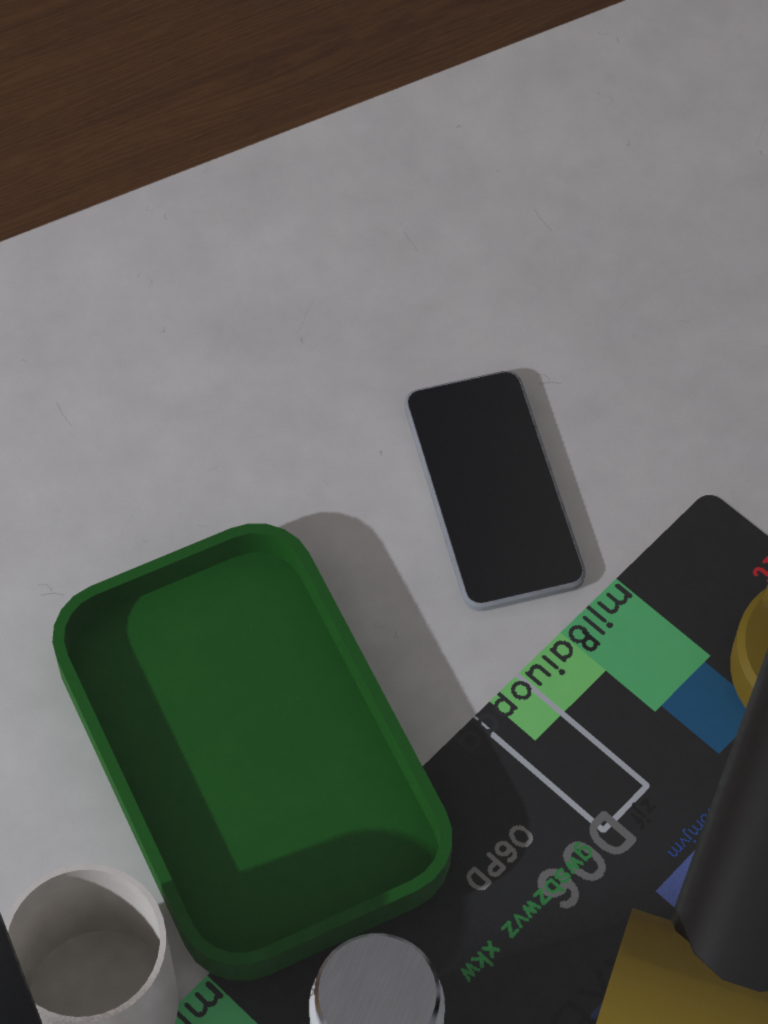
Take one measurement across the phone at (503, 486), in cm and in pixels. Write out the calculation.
True span ~ 7.2 cm
Endpoints: (435, 508), (552, 472)
Span in the image = sqrt((552 - 435)**2 + (508 - 472)**2) = 122 px
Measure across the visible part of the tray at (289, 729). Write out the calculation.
True span ~ 15.5 cm
Endpoints: (121, 807), (380, 687)
Span in the image = sqrt((380 - 121)**2 + (807 - 687)**2) = 285 px
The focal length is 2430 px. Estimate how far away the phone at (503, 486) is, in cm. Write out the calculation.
Depth = focal length * true span / span in the image = 2430 * 7.2 / 122 = 143.4 cm
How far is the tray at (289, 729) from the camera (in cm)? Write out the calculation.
Depth = focal length * true span / span in the image = 2430 * 15.5 / 285 = 132.2 cm
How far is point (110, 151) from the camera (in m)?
2.30
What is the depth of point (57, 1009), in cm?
126.1
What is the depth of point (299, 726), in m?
1.34
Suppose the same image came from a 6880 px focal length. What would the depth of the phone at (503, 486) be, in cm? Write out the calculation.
Depth = focal length * true span / span in the image = 6880 * 7.2 / 122 = 406.0 cm
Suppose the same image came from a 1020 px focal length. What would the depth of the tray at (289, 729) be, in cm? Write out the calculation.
Depth = focal length * true span / span in the image = 1020 * 15.5 / 285 = 55.5 cm
